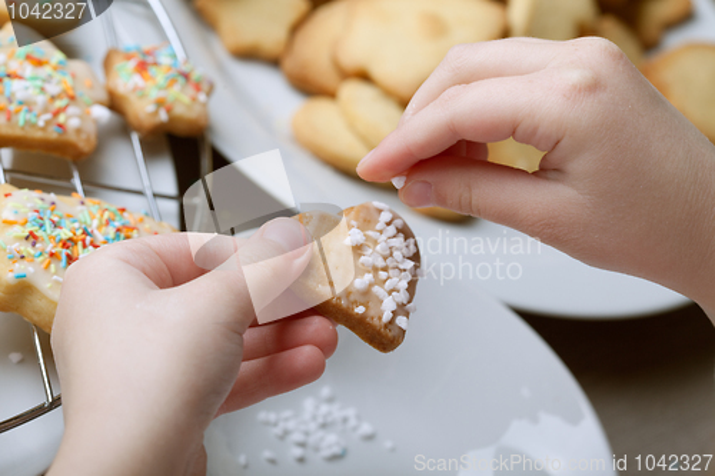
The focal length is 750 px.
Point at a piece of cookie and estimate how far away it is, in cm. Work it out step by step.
Location: (365, 272)
Edge pixels: (346, 209), (389, 350)
Span in the image = √((389 − 346)² + (350 − 209)²) = 147 px
True span ≈ 5.2 cm
Distance = focal length × true span ÷ span in the image = 750 × 5.2 ÷ 147 = 26.5 cm
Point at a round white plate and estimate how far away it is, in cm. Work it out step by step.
Location: (435, 399)
Edge pixels: (209, 430), (575, 382)
Span in the image = √((575 − 209)² + (430 − 382)²) = 369 px
True span ≈ 15.7 cm
Distance = focal length × true span ÷ span in the image = 750 × 15.7 ÷ 369 = 31.9 cm
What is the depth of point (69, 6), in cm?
33.4
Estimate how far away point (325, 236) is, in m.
0.258
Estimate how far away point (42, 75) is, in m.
0.319
